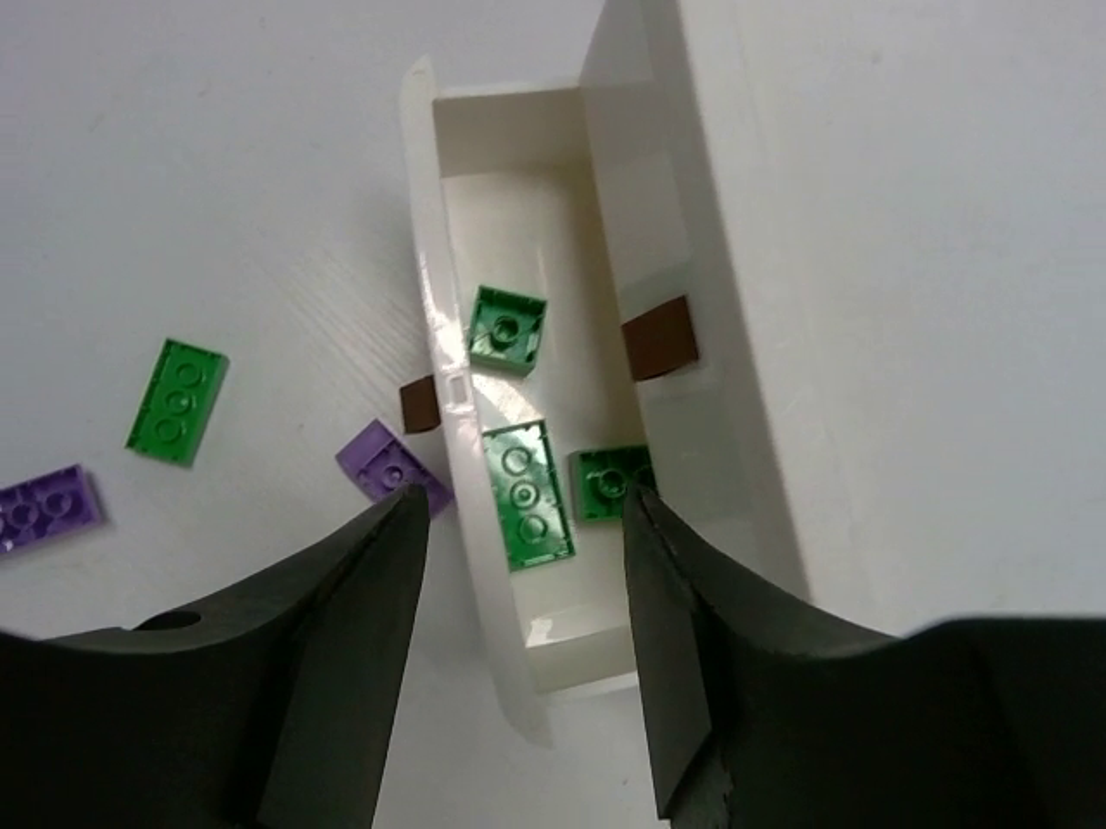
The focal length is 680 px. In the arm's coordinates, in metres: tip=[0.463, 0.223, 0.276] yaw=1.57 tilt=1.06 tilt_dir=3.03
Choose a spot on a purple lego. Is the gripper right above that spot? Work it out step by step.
Purple lego: at (377, 461)
Spot straight below the gripper: (483, 514)
Error right in the picture ≈ -0.048 m
Error up in the picture ≈ 0.032 m
Picture right, in the arm's axes = (cos(yaw), sin(yaw)) = (cos(1.57), sin(1.57)) = (0.001, 1.000)
Picture up, in the arm's axes = (-sin(yaw), cos(yaw)) = (-1.000, 0.001)
Move = error right · picture right + error up · picture up = -0.048 · (0.001, 1.000) + 0.032 · (-1.000, 0.001) = (-0.032, -0.048) m
New position = tip + move = (0.463, 0.223) + (-0.032, -0.048) = (0.431, 0.175) m
Length of the move = √((-0.032)² + (-0.048)²) = 0.058 m
Lined up (within 0.02 m)? 0.058 ≥ 0.02, so no
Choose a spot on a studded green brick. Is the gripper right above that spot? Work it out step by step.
Studded green brick: at (505, 332)
Spot straight below the gripper: (483, 514)
Error right in the picture ≈ 0.012 m
Error up in the picture ≈ 0.085 m
Picture right, in the arm's axes = (cos(yaw), sin(yaw)) = (cos(1.57), sin(1.57)) = (0.001, 1.000)
Picture up, in the arm's axes = (-sin(yaw), cos(yaw)) = (-1.000, 0.001)
Move = error right · picture right + error up · picture up = 0.012 · (0.001, 1.000) + 0.085 · (-1.000, 0.001) = (-0.085, 0.012) m
New position = tip + move = (0.463, 0.223) + (-0.085, 0.012) = (0.378, 0.235) m
Length of the move = √((-0.085)² + 0.012²) = 0.086 m
Lined up (within 0.02 m)? 0.086 ≥ 0.02, so no
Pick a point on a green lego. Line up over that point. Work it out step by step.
Green lego: at (185, 380)
Spot straight below the gripper: (483, 514)
Error right in the picture ≈ -0.153 m
Error up in the picture ≈ 0.076 m
Picture right, in the arm's axes = (cos(yaw), sin(yaw)) = (cos(1.57), sin(1.57)) = (0.001, 1.000)
Picture up, in the arm's axes = (-sin(yaw), cos(yaw)) = (-1.000, 0.001)
Move = error right · picture right + error up · picture up = -0.153 · (0.001, 1.000) + 0.076 · (-1.000, 0.001) = (-0.076, -0.153) m
New position = tip + move = (0.463, 0.223) + (-0.076, -0.153) = (0.387, 0.070) m
Length of the move = √((-0.076)² + (-0.153)²) = 0.171 m
Lined up before moving (within 0.02 m)? 0.171 ≥ 0.02, so no
